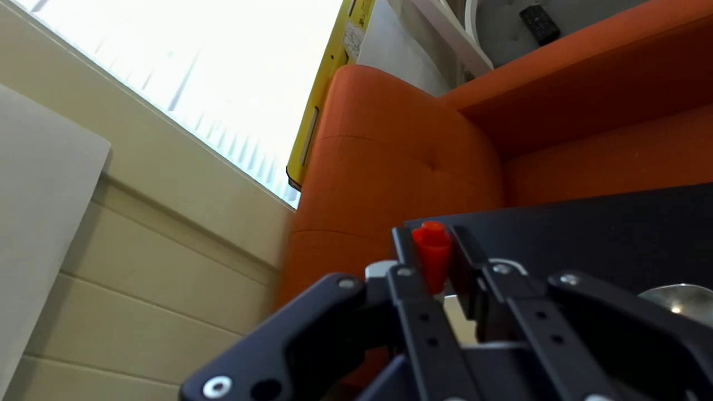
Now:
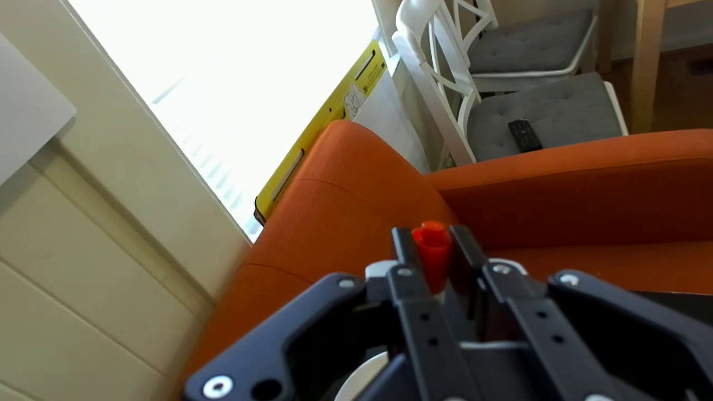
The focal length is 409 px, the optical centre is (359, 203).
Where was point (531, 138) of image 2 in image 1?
[546, 25]
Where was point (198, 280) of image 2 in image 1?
[258, 255]
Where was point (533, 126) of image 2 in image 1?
[546, 9]
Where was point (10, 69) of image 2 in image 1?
[46, 127]
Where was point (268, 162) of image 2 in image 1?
[288, 129]
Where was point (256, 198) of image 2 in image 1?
[286, 168]
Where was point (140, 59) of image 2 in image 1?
[145, 72]
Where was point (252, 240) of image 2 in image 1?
[294, 207]
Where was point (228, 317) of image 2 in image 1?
[292, 281]
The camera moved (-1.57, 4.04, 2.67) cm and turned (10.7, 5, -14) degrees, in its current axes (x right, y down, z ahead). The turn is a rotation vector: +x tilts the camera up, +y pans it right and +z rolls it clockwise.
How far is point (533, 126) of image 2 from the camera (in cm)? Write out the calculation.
Same point in image 1: (546, 9)
Lens distortion: small
Corrected for the turn = (546, 9) rotated by (-10.7, -5, 14) degrees = (524, 141)
Disparity in y = 141 - 126 = 15 px
Pixels from centre = 141 - 203 = -62 px
Depth = (focal length * move down - pixels from centre * move ahead) / disparity = (409 * 4.04 - (-62) * 2.67) / 15 = (1652.36 - (-165.54)) / 15 = 1817.9 / 15 = 121.2 cm
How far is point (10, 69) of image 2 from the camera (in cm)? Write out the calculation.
Same point in image 1: (46, 127)
Lens distortion: small
Corrected for the turn = (46, 127) rotated by (-10.7, -5, 14) degrees = (18, 121)
Disparity in y = 121 - 69 = 52 px
Pixels from centre = 121 - 203 = -82 px
Depth = (focal length * move down - pixels from centre * move ahead) / disparity = (409 * 4.04 - (-82) * 2.67) / 52 = (1652.36 - (-218.94)) / 52 = 1871.3 / 52 = 36.0 cm
